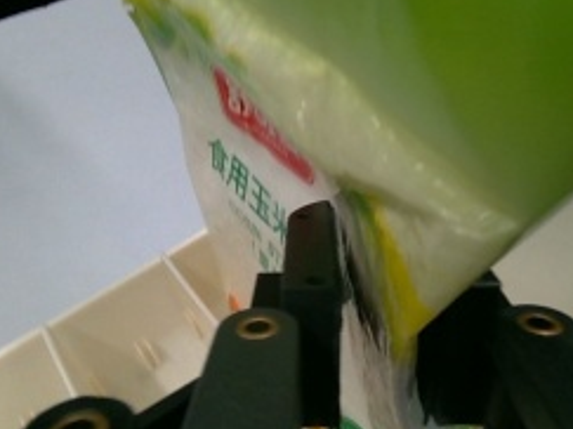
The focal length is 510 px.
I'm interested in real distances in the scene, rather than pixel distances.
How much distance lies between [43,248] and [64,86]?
190 mm

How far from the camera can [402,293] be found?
76mm

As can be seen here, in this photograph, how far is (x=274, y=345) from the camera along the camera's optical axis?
0.214 feet

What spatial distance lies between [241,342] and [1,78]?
1.571 feet

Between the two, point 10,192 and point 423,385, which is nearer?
point 423,385

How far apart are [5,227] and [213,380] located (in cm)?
30.9

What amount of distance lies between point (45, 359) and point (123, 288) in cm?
3.8

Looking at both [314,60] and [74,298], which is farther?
[74,298]

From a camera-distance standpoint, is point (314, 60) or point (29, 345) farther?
point (29, 345)

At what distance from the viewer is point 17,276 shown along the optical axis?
11.52 inches

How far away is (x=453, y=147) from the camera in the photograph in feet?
0.214

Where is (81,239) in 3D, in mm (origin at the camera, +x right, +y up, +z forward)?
(-119, -14, 308)

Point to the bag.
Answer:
[413, 76]

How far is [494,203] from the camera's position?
0.211ft

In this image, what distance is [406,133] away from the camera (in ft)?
0.231

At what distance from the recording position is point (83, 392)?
0.719 ft

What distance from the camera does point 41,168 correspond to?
36.2cm

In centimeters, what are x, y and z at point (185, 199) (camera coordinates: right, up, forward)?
(-6.2, 1.0, 32.4)
